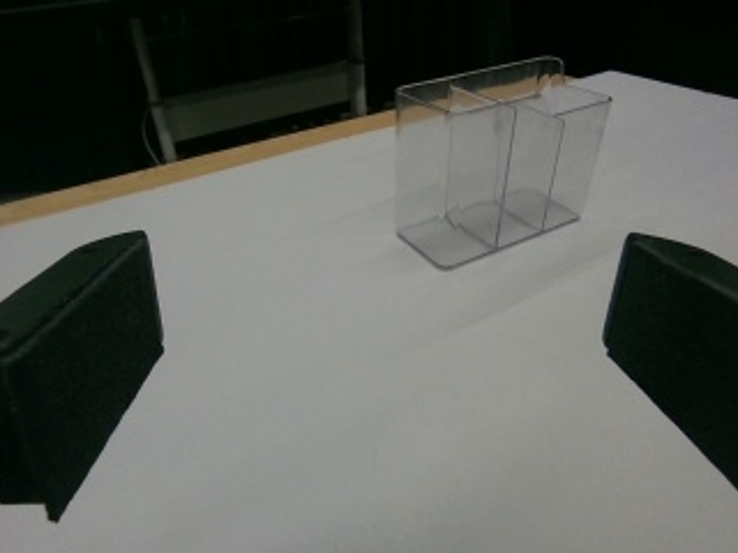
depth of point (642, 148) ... 0.471 metres
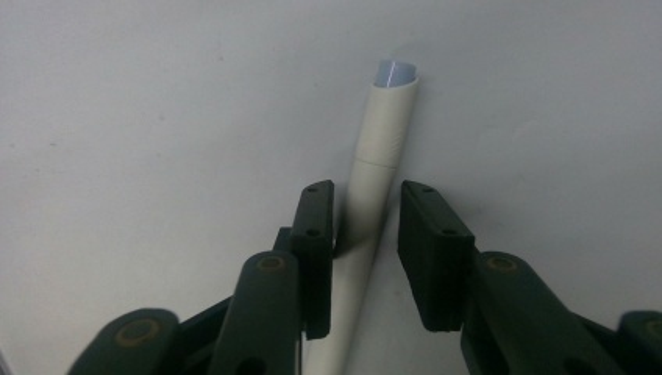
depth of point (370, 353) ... 0.118 metres
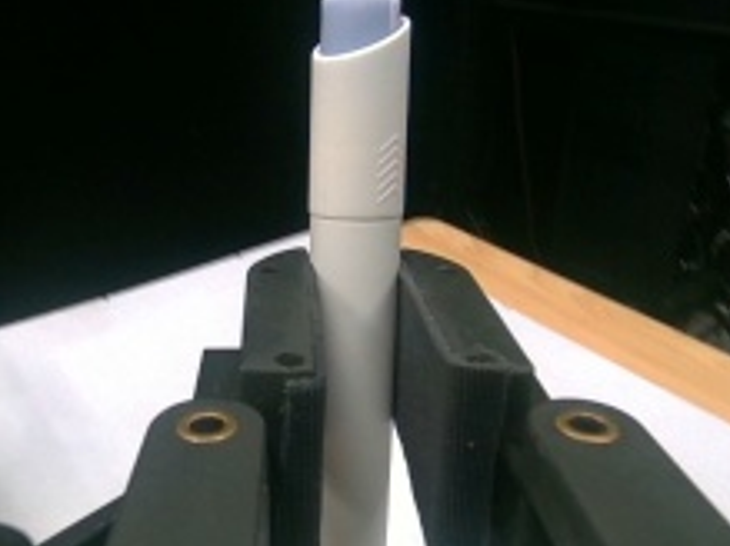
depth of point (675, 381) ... 0.518 metres
